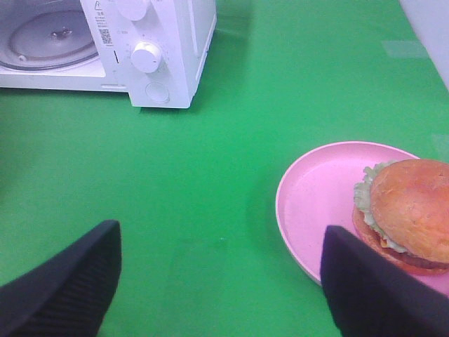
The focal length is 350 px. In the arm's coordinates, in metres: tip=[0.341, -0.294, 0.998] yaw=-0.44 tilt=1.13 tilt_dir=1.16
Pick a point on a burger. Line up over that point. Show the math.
Burger: pixel (410, 210)
Where the gripper would land: below the image
Error right in the image ≈ 0.158 m
Error up in the image ≈ 0.117 m
Image right, in the arm's axes = (cos(yaw), sin(yaw)) = (cos(-0.44), sin(-0.44)) = (0.905, -0.426)
Image up, in the arm's axes = (-sin(yaw), cos(yaw)) = (0.426, 0.905)
Move = error right × image right + error up × image up = 0.158 × (0.905, -0.426) + 0.117 × (0.426, 0.905) = (0.193, 0.039) m
Goal = tip + move = (0.341, -0.294) + (0.193, 0.039) = (0.534, -0.255) m
Length of the move = √(0.193² + 0.039²) = 0.197 m
Lined up before the move (within 0.02 m)? 0.197 ≥ 0.02, so no
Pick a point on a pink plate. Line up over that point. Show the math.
Pink plate: pixel (315, 197)
Where the gripper would land: below the image
Error right in the image ≈ 0.102 m
Error up in the image ≈ 0.193 m
Image right, in the arm's axes = (cos(yaw), sin(yaw)) = (cos(-0.44), sin(-0.44)) = (0.905, -0.426)
Image up, in the arm's axes = (-sin(yaw), cos(yaw)) = (0.426, 0.905)
Move = error right × image right + error up × image up = 0.102 × (0.905, -0.426) + 0.193 × (0.426, 0.905) = (0.175, 0.131) m
Goal = tip + move = (0.341, -0.294) + (0.175, 0.131) = (0.516, -0.163) m
Length of the move = √(0.175² + 0.131²) = 0.219 m
Lined up before the move (within 0.02 m)? 0.219 ≥ 0.02, so no
